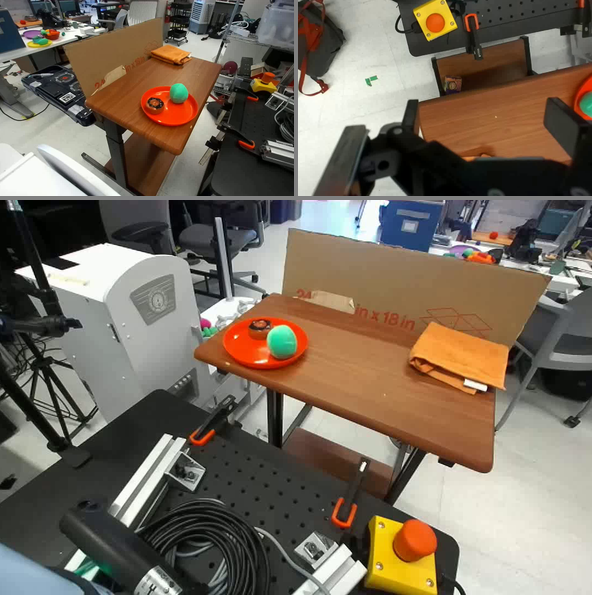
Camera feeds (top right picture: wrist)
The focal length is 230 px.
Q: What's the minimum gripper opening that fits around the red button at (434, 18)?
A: 4 centimetres
